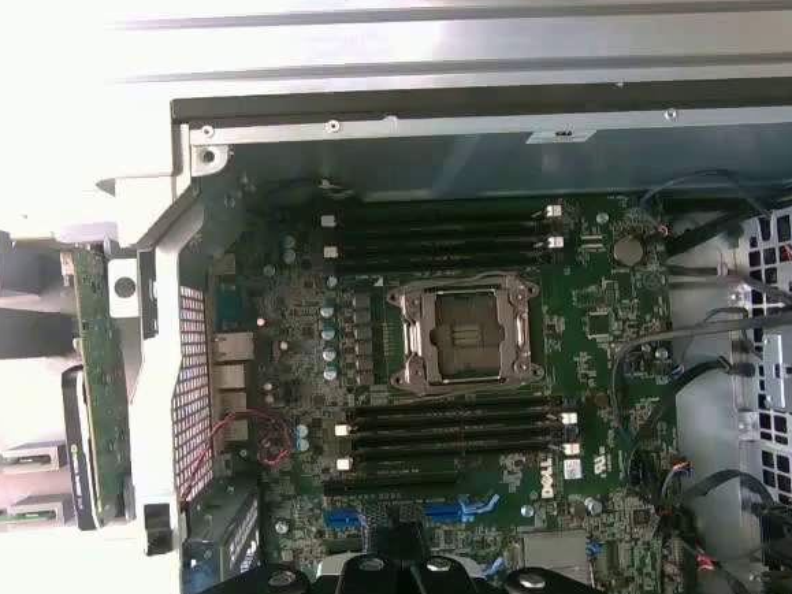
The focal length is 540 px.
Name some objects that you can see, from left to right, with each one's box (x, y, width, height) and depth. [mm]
- green circuit board: [62, 249, 68, 268]; 316 mm
- blue plastic part: [216, 283, 27, 47]; 354 mm
- blue plastic part: [324, 511, 37, 19]; 352 mm
- blue plastic part: [424, 504, 40, 19]; 353 mm
- blue plastic part: [461, 494, 38, 27]; 347 mm
- blue plastic part: [585, 542, 17, 18]; 359 mm
- black cable: [633, 359, 99, 86]; 358 mm
- black cable: [681, 469, 96, 37]; 346 mm

